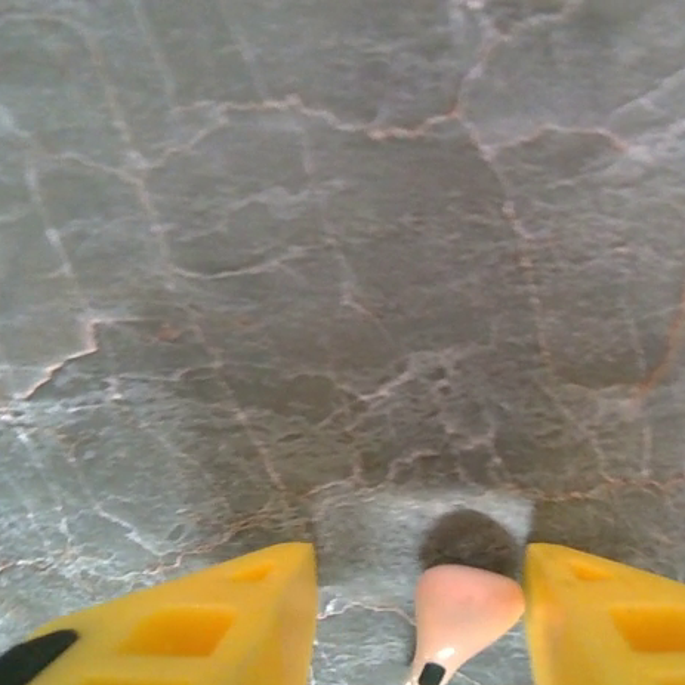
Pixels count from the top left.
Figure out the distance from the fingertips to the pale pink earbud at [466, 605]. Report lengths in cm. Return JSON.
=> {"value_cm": 1.1}
